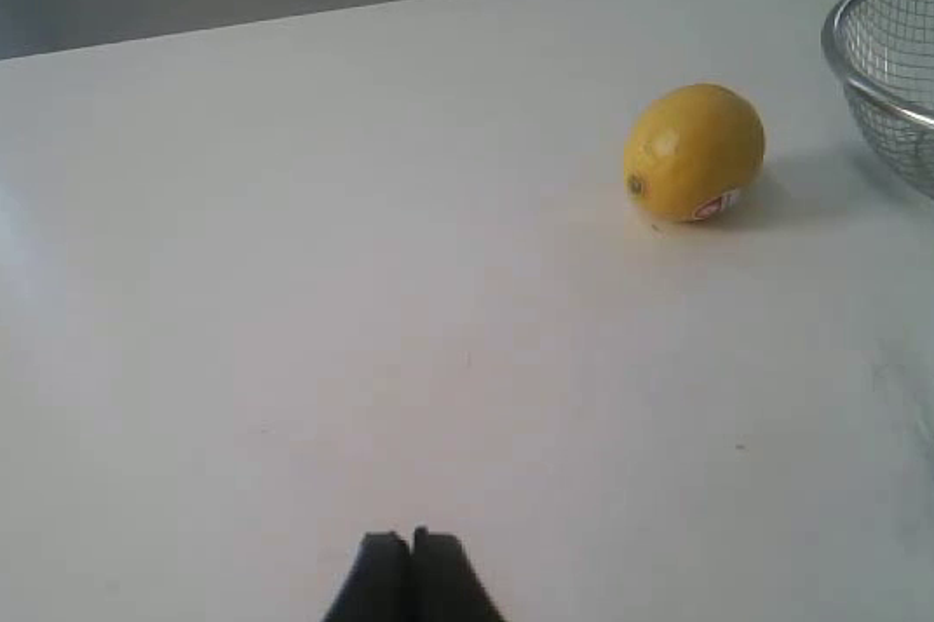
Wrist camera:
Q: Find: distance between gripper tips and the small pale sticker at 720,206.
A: Approximately 316 mm
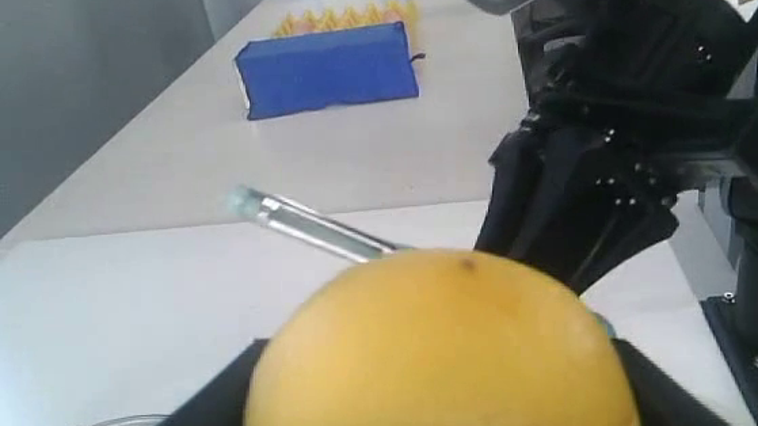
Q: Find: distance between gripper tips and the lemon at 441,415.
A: Approximately 42 mm
